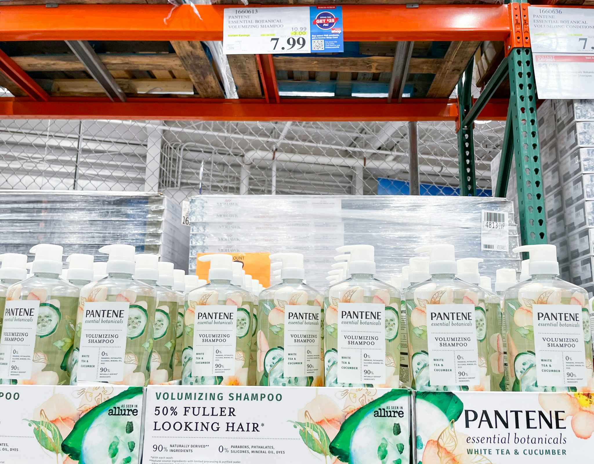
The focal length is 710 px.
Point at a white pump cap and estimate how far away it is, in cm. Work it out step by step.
Pixel: (540, 258)
Edge pixels: (517, 246), (558, 269)
Span in pixels = sqrt((558 - 517)^2 + (269 - 246)^2) = 47 px
Physical span: about 6.5 cm
Depth = focal length * physical span / span in pixels = 710 * 6.5 / 47 = 98.2 cm
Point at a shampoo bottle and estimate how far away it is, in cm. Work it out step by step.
Pixel: (446, 327)
Edge pixels: (441, 244), (451, 390)
Span in pixels = sqrt((451 - 441)^2 + (390 - 244)^2) = 146 px
Physical span: about 19.2 cm
Depth = focal length * physical span / span in pixels = 710 * 19.2 / 146 = 93.4 cm
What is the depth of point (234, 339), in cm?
96.0
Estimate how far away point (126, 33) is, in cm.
143.0
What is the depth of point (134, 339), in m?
0.95
